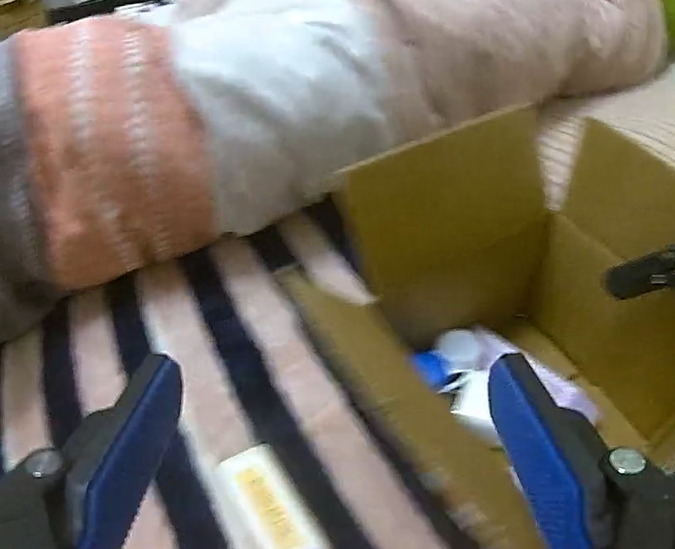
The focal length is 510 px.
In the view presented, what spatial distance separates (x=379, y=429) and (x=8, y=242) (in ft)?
0.960

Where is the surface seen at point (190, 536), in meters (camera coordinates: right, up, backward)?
(-0.086, -0.158, -0.264)

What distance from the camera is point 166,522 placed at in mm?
270

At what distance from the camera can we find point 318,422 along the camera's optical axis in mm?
323

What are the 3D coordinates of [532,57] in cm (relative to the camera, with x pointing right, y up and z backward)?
(17.1, 18.5, -38.7)

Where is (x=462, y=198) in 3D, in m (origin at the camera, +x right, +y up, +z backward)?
(0.068, 0.040, -0.265)

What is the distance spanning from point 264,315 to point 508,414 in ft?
0.972

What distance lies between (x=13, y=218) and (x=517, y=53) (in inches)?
16.57

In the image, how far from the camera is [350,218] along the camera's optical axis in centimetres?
24.2

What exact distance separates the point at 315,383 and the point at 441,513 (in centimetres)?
12.5

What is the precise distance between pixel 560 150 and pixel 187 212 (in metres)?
0.324

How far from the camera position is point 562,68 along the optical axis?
416 mm

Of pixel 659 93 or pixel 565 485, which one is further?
pixel 659 93

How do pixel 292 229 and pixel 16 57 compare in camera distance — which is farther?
pixel 292 229

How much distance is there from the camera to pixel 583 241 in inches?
11.10

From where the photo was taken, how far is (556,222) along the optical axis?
0.974ft

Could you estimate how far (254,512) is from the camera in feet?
0.868

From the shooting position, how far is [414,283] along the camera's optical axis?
0.270 metres

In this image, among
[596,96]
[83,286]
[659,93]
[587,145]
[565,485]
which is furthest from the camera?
[596,96]

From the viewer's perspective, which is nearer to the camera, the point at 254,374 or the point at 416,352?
the point at 416,352

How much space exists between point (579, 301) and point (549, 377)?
2.11 inches

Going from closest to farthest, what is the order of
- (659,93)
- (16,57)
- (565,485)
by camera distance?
(565,485) → (16,57) → (659,93)

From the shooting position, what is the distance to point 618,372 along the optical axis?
292 millimetres
